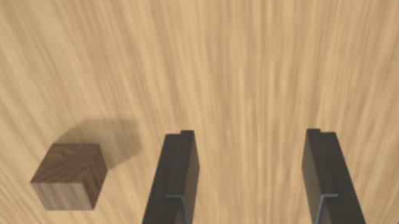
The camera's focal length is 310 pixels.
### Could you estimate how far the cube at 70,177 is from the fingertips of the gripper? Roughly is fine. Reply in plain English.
Measured from the fingertips, the cube at 70,177 is 0.14 m away.

